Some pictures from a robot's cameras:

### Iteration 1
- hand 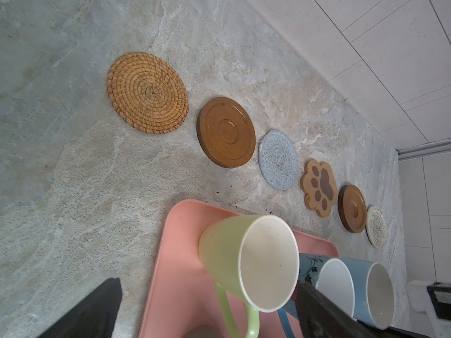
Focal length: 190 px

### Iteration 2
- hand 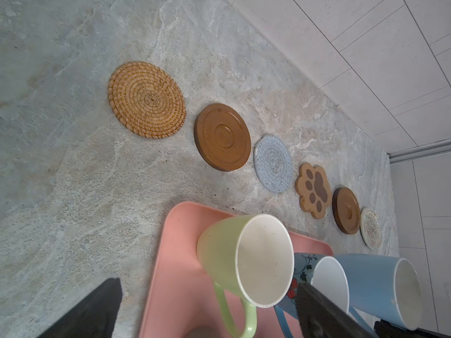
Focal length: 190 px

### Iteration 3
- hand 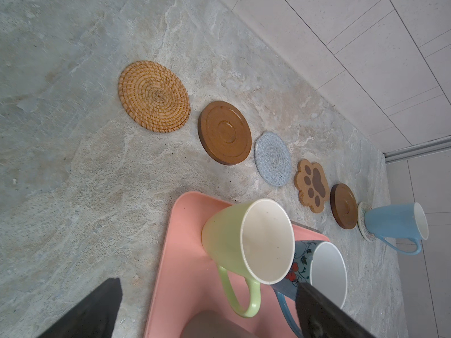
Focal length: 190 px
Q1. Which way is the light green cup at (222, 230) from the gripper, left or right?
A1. Right

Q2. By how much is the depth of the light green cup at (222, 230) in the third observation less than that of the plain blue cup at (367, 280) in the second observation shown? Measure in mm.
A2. 71 millimeters

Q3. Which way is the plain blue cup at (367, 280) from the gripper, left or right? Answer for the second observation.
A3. Right

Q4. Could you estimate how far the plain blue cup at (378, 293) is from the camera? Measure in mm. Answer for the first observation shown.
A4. 285 millimeters

